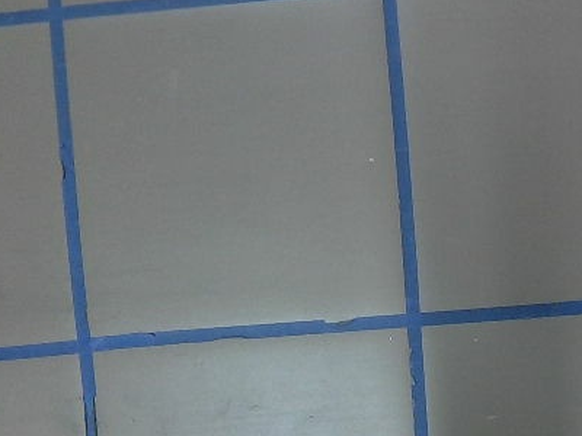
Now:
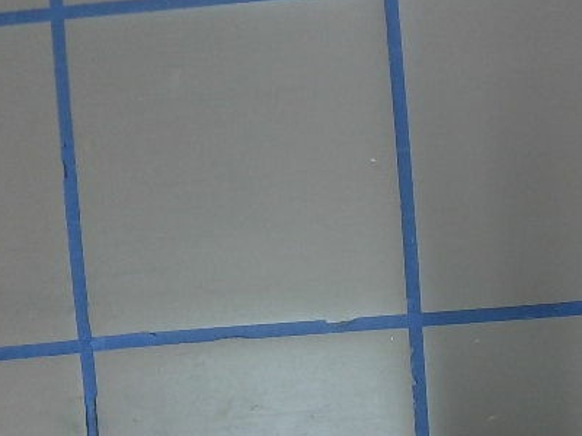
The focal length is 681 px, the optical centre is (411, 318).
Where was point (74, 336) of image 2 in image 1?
[74, 336]
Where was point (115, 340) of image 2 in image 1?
[114, 341]
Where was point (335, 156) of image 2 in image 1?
[333, 156]
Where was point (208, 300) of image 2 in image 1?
[207, 300]
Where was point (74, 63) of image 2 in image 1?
[73, 63]
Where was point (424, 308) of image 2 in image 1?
[422, 308]
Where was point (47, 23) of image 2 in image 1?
[45, 24]
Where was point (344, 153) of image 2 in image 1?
[342, 153]
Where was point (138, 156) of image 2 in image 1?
[137, 156]
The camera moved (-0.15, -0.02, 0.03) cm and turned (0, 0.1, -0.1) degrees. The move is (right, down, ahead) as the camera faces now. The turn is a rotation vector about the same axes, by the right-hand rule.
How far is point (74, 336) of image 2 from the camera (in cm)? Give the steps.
Same point in image 1: (74, 336)
Lens distortion: small
With the camera's turn undone = (74, 336) rotated by (0, -0.1, 0.1) degrees = (72, 335)
Shift in x = 72 - 74 = -2 px, too small to triangulate
Depth ~ 48.6 cm
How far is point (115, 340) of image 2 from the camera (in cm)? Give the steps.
Same point in image 1: (114, 341)
Lens distortion: small
With the camera's turn undone = (114, 341) rotated by (0, -0.1, 0.1) degrees = (113, 340)
Shift in x = 113 - 115 = -2 px, too small to triangulate
Depth ~ 48.6 cm
